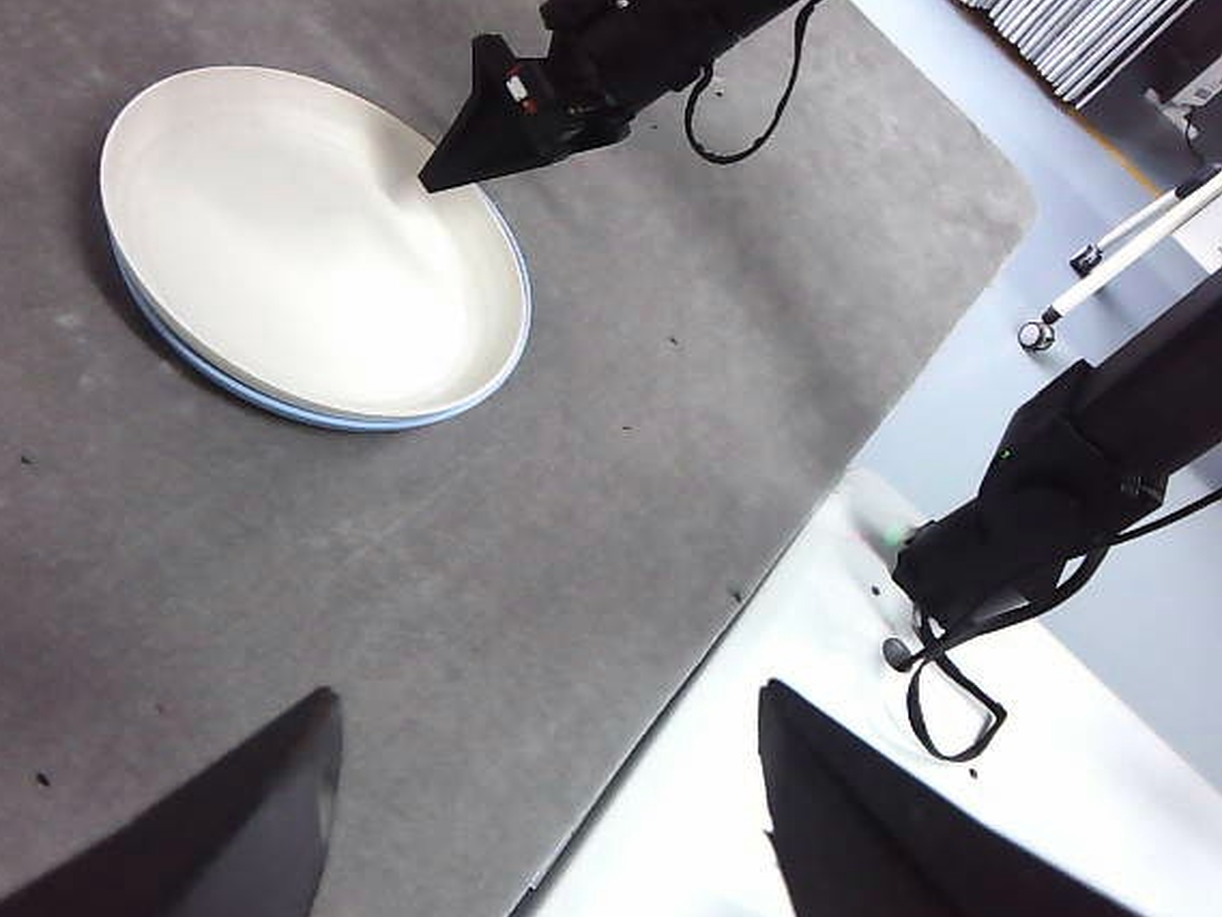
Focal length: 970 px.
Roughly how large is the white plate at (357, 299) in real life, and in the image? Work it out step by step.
True span ≈ 20.7 cm
Edge pixels: (104, 148), (519, 356)
Span in pixels = √((519 - 104)² + (356 - 148)²) = 464 px
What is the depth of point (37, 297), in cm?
41.2
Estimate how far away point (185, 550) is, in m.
0.388
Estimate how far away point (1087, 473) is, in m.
0.449
